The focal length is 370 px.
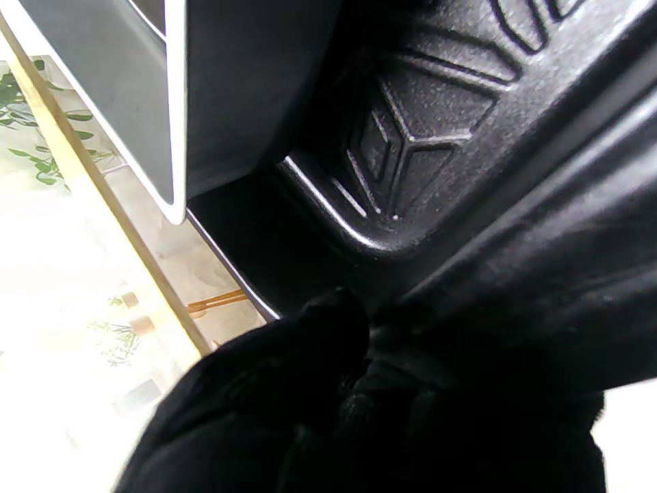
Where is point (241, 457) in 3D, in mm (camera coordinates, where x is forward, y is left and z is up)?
(65, 15, -37)

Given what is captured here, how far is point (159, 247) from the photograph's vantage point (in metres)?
0.79

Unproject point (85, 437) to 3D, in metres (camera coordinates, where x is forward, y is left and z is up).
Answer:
(0.590, 0.388, -0.305)

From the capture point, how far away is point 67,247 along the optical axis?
711 millimetres

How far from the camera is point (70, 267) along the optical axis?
0.70 meters

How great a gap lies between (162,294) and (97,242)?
63.7 centimetres

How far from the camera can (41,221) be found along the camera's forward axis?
2.340 ft

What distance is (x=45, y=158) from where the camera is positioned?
78.3cm

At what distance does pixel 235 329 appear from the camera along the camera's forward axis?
766 mm

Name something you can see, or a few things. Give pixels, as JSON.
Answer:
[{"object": "black tray", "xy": [454, 137]}, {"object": "silver tray", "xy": [111, 75]}]

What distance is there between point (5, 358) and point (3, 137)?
45.6cm

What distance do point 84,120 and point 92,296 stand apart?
432 mm

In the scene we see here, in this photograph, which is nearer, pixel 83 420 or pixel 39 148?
pixel 83 420

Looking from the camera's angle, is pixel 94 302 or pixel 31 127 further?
pixel 31 127

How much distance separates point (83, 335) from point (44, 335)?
2.21 inches

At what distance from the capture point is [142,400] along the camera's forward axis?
0.64 m

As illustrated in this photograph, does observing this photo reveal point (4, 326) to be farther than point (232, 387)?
Yes

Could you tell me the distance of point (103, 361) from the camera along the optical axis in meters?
0.65
